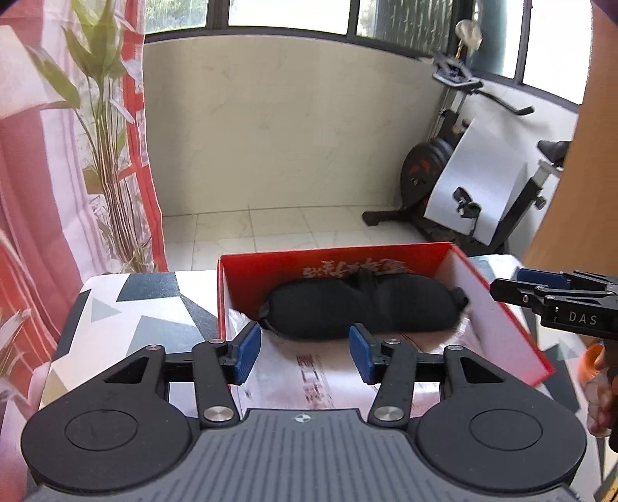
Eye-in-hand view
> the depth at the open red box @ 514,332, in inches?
The open red box @ 514,332 is at a depth of 10.1 inches.
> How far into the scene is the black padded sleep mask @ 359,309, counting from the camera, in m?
The range from the camera to the black padded sleep mask @ 359,309 is 0.286 metres.
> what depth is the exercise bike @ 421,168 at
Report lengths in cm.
Seen from the camera, the exercise bike @ 421,168 lies at a depth of 142.9 centimetres.
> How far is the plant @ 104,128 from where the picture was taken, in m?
The plant @ 104,128 appears at a camera distance of 0.408 metres.
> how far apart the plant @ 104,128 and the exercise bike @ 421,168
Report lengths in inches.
Straight-line distance, the plant @ 104,128 to the exercise bike @ 421,168: 57.6 inches.
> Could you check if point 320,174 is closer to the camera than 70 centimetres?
No.
